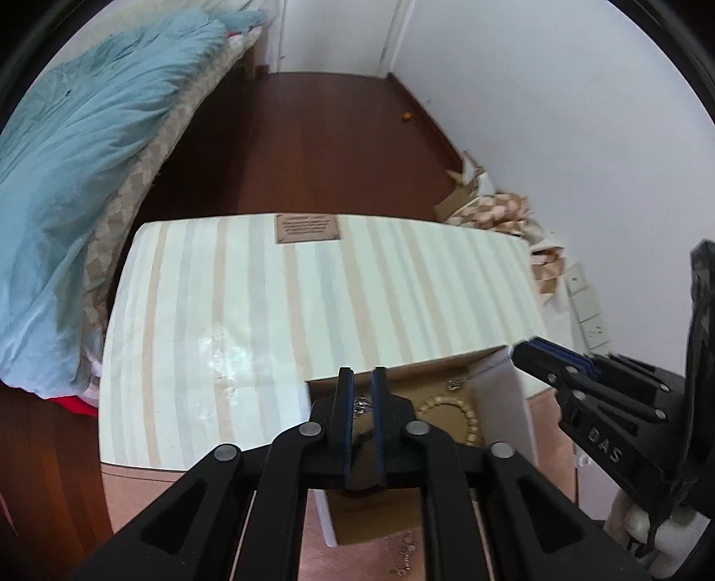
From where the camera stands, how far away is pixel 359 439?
0.694 ft

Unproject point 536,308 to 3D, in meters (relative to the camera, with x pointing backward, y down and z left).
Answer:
(-0.337, 0.007, -0.255)

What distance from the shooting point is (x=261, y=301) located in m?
0.263

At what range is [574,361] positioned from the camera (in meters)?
0.126

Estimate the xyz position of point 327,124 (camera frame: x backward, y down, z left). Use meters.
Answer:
(-1.189, -0.920, 0.162)

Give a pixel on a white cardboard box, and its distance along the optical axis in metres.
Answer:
[498,402], 0.224 metres

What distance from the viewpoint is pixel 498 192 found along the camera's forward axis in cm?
96.5

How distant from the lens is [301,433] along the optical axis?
70 millimetres

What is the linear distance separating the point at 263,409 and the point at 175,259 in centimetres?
19.5

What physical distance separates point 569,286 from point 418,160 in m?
0.897

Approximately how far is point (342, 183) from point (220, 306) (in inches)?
35.24

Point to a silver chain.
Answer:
(363, 406)

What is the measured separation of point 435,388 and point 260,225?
26.5 centimetres

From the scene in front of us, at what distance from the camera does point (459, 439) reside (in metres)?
0.239

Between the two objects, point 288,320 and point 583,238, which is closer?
point 288,320

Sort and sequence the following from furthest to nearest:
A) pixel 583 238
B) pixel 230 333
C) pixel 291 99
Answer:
1. pixel 291 99
2. pixel 583 238
3. pixel 230 333

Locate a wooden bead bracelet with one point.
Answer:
[469,417]

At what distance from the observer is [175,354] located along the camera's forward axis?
0.221 metres

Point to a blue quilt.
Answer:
(90,156)

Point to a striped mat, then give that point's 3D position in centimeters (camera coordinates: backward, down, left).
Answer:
(312, 291), at (-27.9, -1.2, 4.8)

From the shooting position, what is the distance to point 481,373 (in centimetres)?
24.9

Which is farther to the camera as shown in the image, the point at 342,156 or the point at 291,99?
the point at 291,99

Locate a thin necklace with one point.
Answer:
(405, 552)
